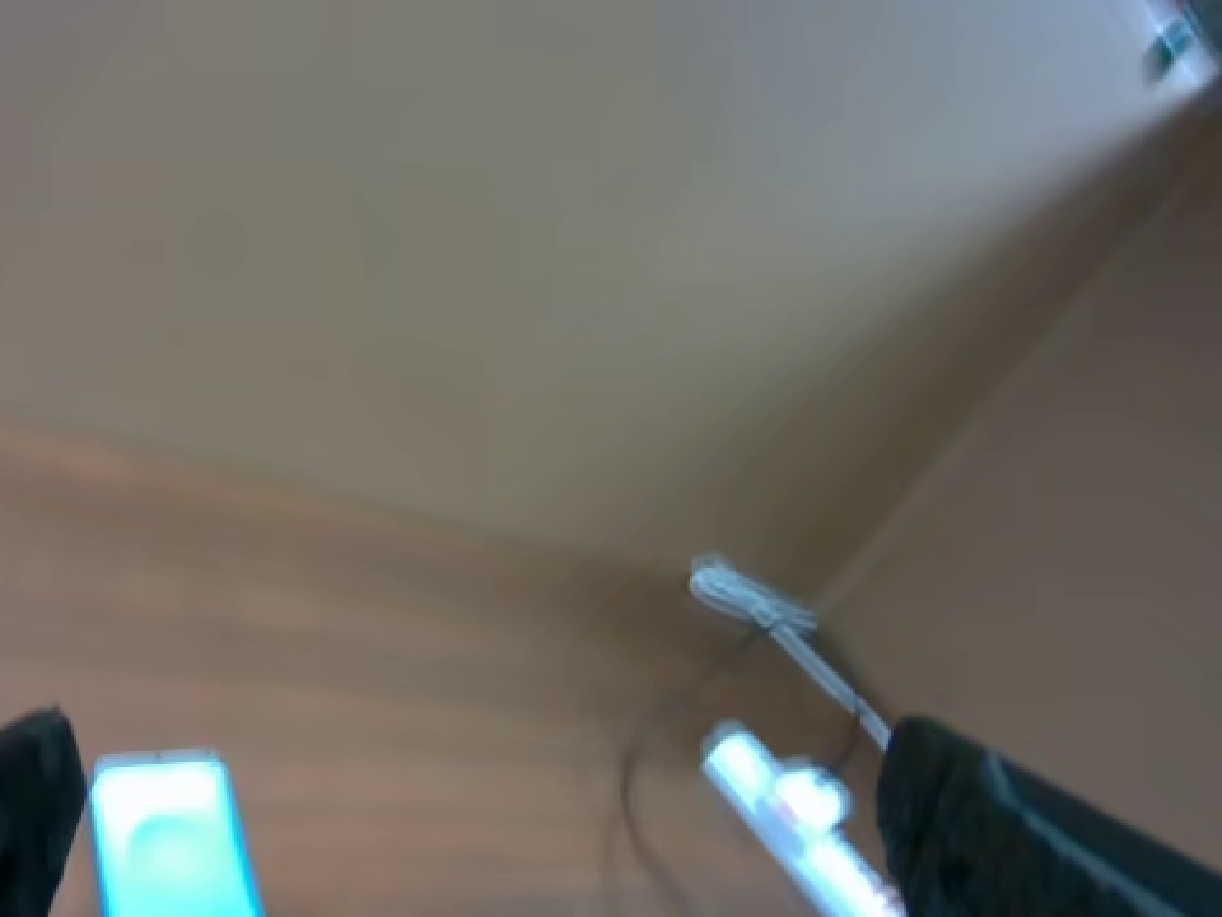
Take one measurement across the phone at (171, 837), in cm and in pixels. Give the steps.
Actual span ≈ 6.9 cm
Edges: (98, 844), (243, 831)
Span in the image = sqrt((243 - 98)^2 + (844 - 831)^2) = 146 px
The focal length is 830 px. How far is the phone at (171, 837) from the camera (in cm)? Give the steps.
Distance from the camera = focal length * actual span / span in the image = 830 * 6.9 / 146 = 39.2 cm
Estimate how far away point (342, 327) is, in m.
0.673
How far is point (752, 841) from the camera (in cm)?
64.3
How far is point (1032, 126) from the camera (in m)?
0.798
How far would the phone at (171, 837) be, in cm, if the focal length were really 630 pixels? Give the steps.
Distance from the camera = focal length * actual span / span in the image = 630 * 6.9 / 146 = 29.8 cm
